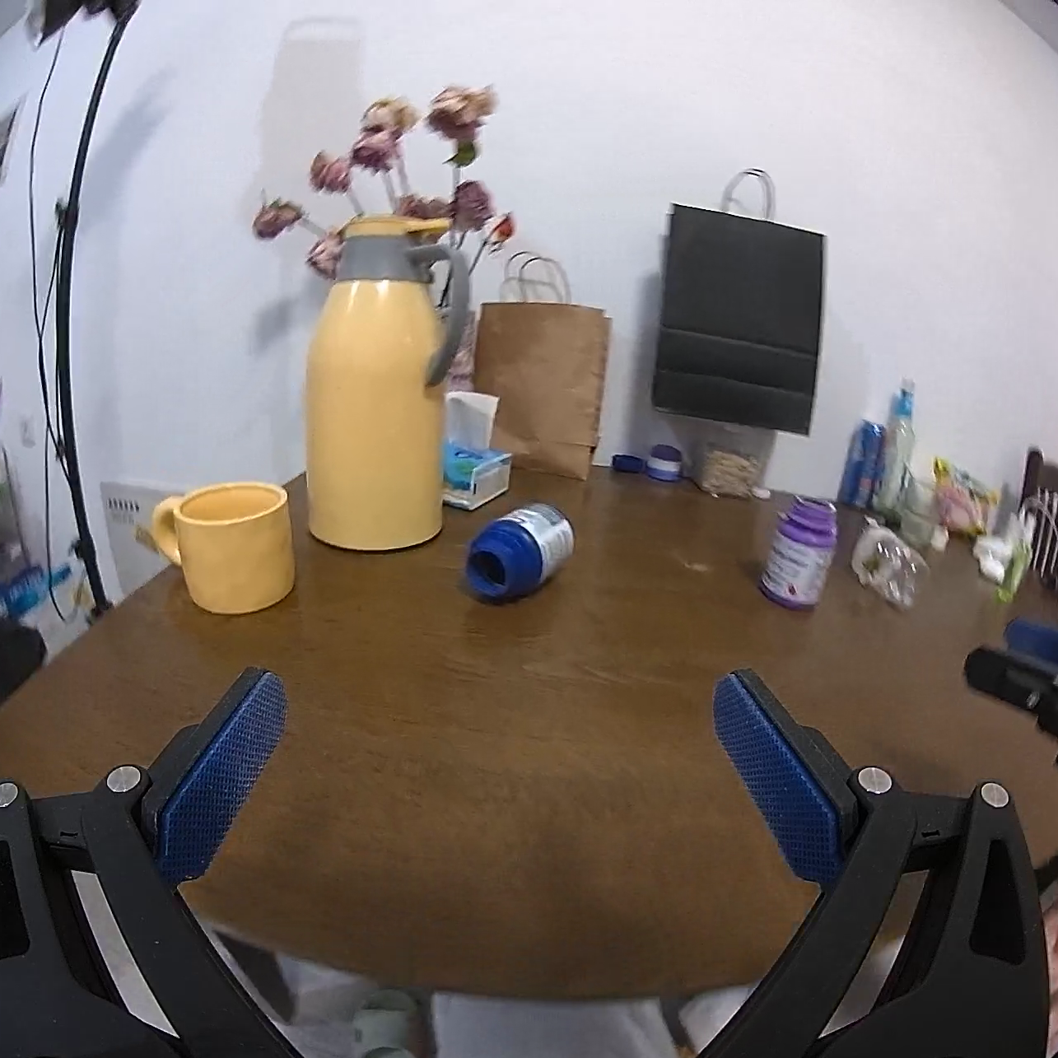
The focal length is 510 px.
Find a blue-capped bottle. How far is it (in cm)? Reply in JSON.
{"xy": [519, 554], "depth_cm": 38.2}
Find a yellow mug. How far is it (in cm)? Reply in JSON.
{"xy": [236, 546], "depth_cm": 32.5}
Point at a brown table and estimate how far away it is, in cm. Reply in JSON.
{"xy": [501, 742], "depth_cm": 26.1}
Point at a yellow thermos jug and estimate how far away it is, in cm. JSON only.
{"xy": [378, 388], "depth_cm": 40.9}
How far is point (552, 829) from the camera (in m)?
0.208
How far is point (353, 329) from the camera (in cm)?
39.5
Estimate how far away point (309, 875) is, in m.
0.168
